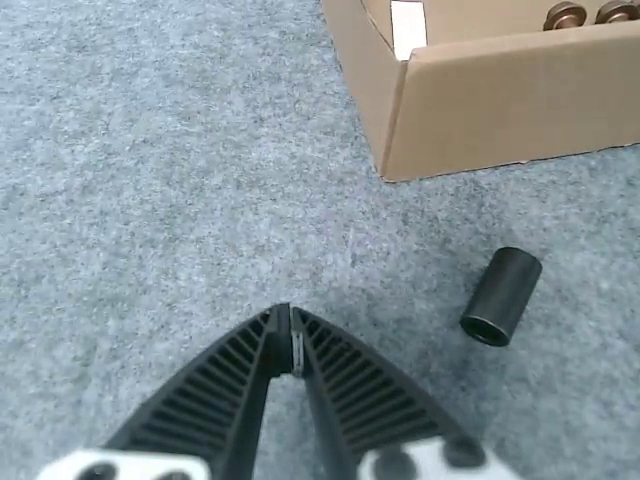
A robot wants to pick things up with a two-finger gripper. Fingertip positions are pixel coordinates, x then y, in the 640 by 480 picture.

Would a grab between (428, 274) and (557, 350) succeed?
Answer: Yes

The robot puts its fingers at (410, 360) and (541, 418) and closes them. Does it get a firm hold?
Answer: No

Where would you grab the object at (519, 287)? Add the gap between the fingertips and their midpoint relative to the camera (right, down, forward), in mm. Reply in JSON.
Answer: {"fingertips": [[448, 271], [547, 327]], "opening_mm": 40, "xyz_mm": [68, 22, 173]}

